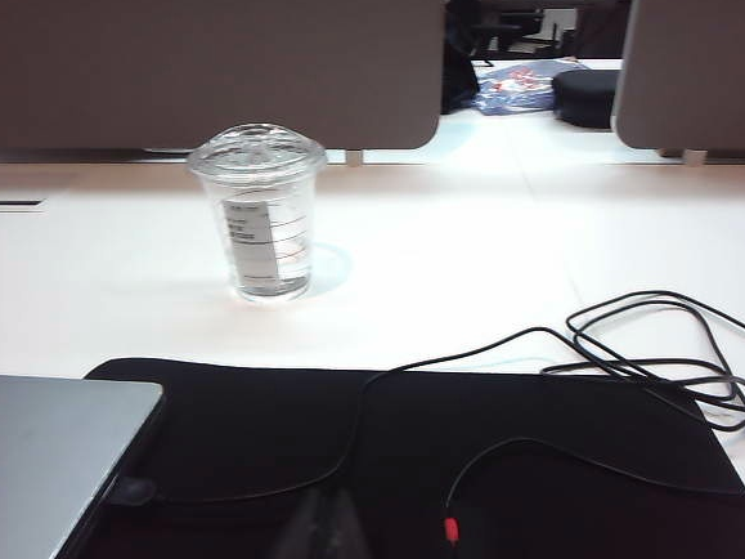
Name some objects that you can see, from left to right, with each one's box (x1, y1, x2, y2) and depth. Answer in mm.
1. clear plastic cup: [188, 124, 327, 301]; 380 mm
2. clear plastic bag: [471, 59, 588, 115]; 980 mm

